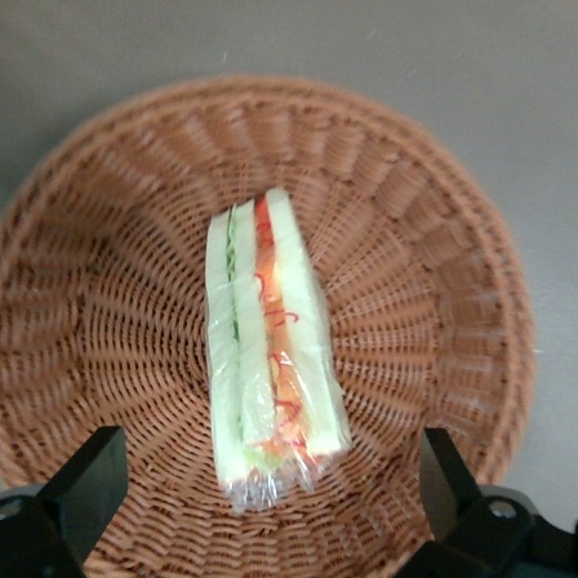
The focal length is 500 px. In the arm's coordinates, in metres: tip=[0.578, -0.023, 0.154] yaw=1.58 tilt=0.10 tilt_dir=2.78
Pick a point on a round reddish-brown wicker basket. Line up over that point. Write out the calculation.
Round reddish-brown wicker basket: at (88, 319)
Where the gripper would land: (279, 404)
Offset right in the image ~ -0.116 m
Offset up in the image ~ 0.018 m
Image right, in the arm's axes = (cos(yaw), sin(yaw)) = (cos(1.58), sin(1.58)) = (-0.009, 1.000)
Image up, in the arm's axes = (-sin(yaw), cos(yaw)) = (-1.000, -0.009)
Move = offset right * image right + offset up * image up = -0.116 * (-0.009, 1.000) + 0.018 * (-1.000, -0.009) = (-0.017, -0.116) m
New position = tip + move = (0.578, -0.023) + (-0.017, -0.116) = (0.561, -0.139) m
Length of the move = sqrt((-0.017)**2 + (-0.116)**2) = 0.117 m
Lined up before the move (within 0.02 m)? 0.117 >= 0.02, so no
